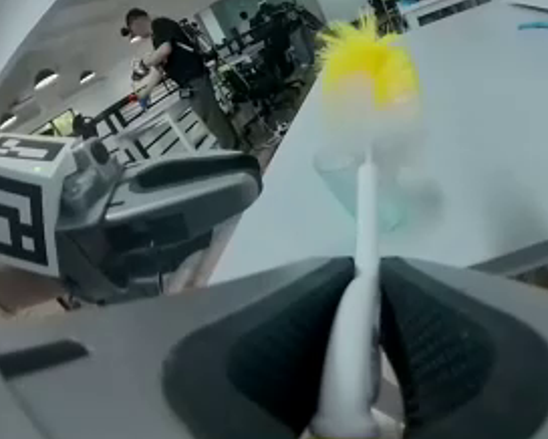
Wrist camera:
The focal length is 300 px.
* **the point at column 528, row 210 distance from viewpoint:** 219 mm
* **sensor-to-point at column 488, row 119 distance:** 328 mm
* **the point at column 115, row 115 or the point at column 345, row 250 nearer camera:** the point at column 345, row 250
